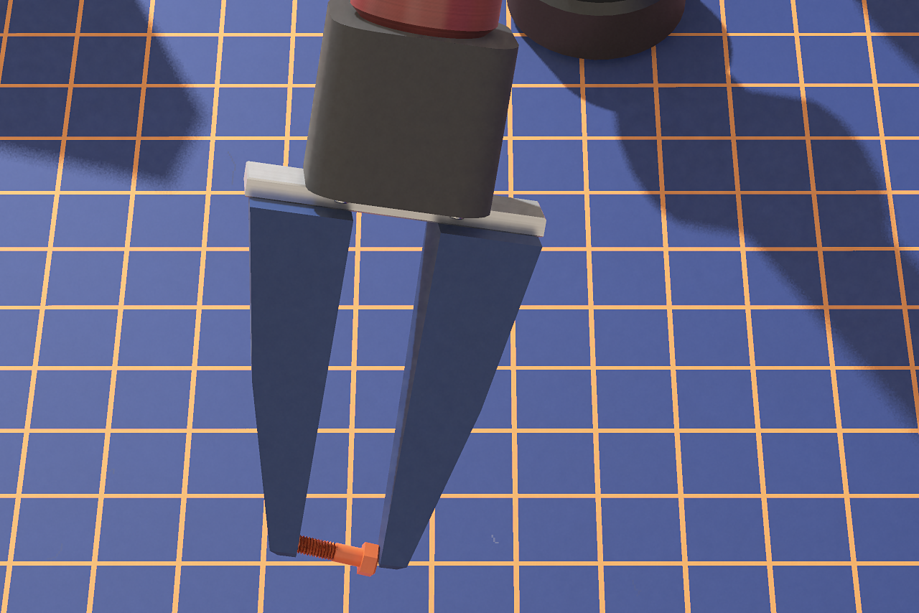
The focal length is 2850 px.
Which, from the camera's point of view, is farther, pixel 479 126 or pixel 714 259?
pixel 714 259

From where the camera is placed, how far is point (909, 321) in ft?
3.88

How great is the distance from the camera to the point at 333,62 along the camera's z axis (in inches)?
32.16

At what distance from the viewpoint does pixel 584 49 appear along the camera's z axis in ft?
4.18

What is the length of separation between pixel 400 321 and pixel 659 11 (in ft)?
0.65

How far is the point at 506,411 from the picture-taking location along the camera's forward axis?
1.15 meters

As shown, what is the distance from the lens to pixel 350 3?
848 mm

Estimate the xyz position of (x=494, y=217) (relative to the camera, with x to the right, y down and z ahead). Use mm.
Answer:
(10, -26, 842)

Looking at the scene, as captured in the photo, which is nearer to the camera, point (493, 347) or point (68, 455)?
point (493, 347)

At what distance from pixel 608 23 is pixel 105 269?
24.8 cm

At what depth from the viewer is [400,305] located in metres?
1.19

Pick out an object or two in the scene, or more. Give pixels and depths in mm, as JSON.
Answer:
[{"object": "bolt", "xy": [342, 553], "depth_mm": 877}]

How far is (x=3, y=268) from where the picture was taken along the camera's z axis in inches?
47.35

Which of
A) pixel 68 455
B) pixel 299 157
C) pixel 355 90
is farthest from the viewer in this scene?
pixel 299 157

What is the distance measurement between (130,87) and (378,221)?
138mm

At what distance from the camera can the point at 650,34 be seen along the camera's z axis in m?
1.28

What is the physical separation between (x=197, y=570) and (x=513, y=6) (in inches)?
12.90

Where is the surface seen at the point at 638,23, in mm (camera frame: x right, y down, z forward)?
(80, -126, 1266)
